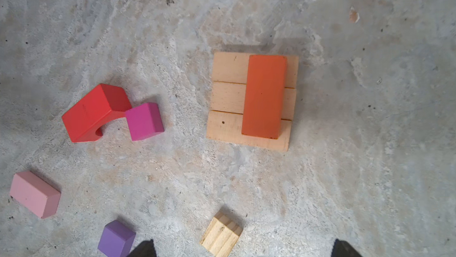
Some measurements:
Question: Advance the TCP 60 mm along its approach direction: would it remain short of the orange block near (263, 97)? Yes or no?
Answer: yes

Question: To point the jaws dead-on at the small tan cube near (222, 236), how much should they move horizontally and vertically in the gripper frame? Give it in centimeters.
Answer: left by 1.7 cm, down by 8.1 cm

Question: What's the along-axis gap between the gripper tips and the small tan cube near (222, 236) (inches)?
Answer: about 2.9 in

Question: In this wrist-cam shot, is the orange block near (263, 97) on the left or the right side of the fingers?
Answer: right

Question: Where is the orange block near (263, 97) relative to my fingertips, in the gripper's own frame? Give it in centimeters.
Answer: right by 1.8 cm, up by 3.4 cm, forward by 9.9 cm

